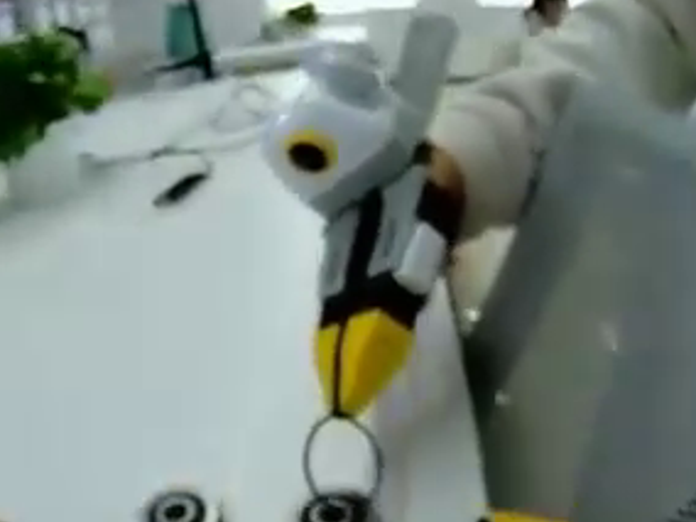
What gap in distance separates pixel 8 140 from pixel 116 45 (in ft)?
15.459

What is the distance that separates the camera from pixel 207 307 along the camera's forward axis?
431 millimetres

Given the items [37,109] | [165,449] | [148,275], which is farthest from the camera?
[37,109]

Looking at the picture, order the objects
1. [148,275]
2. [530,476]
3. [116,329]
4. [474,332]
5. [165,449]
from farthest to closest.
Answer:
1. [148,275]
2. [116,329]
3. [474,332]
4. [165,449]
5. [530,476]

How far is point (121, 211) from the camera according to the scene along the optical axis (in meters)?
0.674

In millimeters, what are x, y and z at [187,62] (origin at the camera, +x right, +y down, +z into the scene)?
(-626, -825, 1958)

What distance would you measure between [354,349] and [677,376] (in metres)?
0.151

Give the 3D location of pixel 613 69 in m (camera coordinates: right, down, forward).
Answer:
(0.201, -0.137, 0.330)

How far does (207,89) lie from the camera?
1.725m

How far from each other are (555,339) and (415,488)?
0.387 feet

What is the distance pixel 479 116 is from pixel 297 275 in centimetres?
22.3

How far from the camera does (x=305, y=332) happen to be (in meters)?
0.392

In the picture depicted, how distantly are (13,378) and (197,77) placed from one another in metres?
1.924

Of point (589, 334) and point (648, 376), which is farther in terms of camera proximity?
point (589, 334)

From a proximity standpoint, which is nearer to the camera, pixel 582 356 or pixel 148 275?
pixel 582 356

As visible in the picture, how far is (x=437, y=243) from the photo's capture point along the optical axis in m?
0.255

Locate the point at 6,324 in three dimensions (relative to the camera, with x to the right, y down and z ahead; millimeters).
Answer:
(-330, 61, 426)

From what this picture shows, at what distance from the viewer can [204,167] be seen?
0.813 metres

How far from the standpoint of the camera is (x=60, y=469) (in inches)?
10.53

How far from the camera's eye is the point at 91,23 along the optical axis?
3.776 m

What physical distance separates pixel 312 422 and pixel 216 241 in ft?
0.983

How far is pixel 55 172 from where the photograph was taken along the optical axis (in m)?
0.756

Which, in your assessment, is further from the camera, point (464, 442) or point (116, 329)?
point (116, 329)
